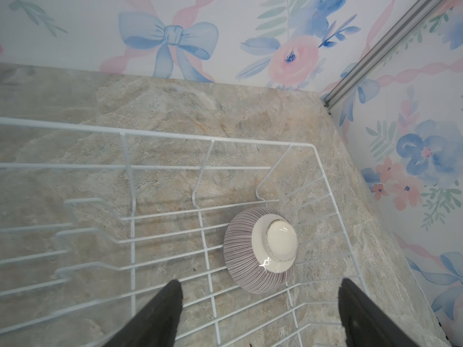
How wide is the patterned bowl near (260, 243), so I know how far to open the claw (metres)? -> 0.094 meters
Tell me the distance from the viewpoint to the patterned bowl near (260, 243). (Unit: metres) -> 0.237 meters
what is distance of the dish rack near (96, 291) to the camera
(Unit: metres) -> 0.206 meters
